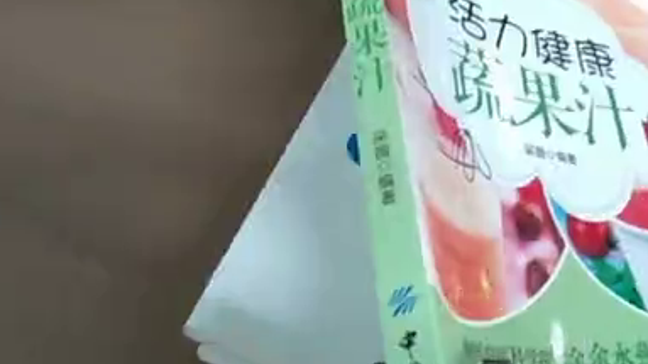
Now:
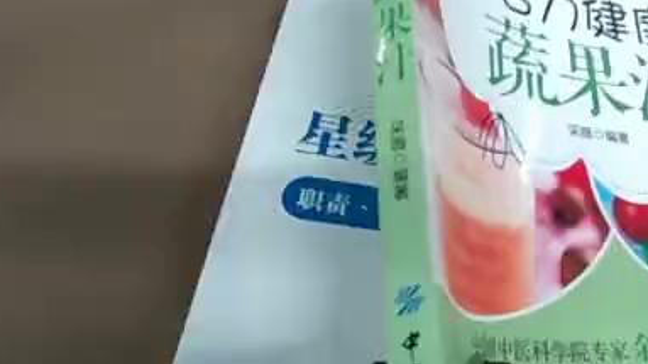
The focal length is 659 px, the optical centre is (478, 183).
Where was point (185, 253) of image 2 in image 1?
[230, 172]
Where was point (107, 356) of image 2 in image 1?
[139, 244]
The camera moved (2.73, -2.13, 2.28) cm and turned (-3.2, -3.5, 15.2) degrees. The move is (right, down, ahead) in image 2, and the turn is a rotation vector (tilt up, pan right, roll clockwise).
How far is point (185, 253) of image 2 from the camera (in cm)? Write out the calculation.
In image 1: (230, 172)
Lens distortion: small
Without the rotation = (230, 172) rotated by (3.2, 3.5, -15.2) degrees = (275, 195)
Shift in x = 275 - 185 = 90 px
Pixels from centre = 275 - 478 = -203 px
Depth = (focal length * move right - pixels from centre * move ahead) / shift = (659 * 2.73 - (-203) * 2.28) / 90 = (1799.07 - (-462.84)) / 90 = 2261.91 / 90 = 25.1 cm
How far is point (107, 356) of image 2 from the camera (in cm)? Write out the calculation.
In image 1: (139, 244)
Lens distortion: small
Without the rotation = (139, 244) rotated by (3.2, 3.5, -15.2) degrees = (212, 285)
Shift in x = 212 - 107 = 105 px
Pixels from centre = 212 - 478 = -266 px
Depth = (focal length * move right - pixels from centre * move ahead) / shift = (659 * 2.73 - (-266) * 2.28) / 105 = (1799.07 - (-606.48)) / 105 = 2405.55 / 105 = 22.9 cm
